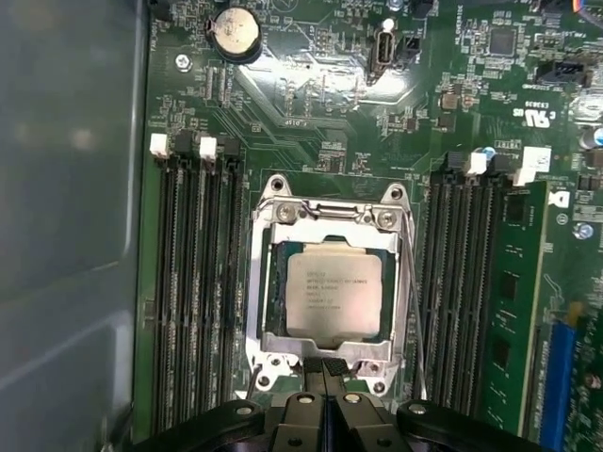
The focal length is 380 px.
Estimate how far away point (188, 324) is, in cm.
17.8
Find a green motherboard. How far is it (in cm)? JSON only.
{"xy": [319, 103], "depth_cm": 17.5}
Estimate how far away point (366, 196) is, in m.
0.18
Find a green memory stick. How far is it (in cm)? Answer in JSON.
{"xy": [513, 312], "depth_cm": 16.1}
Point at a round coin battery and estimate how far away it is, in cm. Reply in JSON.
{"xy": [235, 33], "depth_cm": 16.5}
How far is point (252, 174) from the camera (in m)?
0.18
